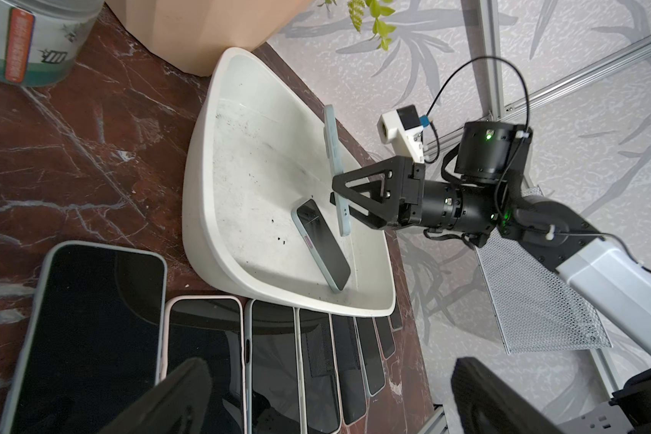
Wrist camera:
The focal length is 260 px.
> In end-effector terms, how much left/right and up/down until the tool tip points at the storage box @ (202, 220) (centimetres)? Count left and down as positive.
9.1, -0.8
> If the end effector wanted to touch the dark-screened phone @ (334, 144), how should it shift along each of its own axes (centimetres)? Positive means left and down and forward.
-0.6, -3.1, 24.8
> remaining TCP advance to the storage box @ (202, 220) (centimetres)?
10.4
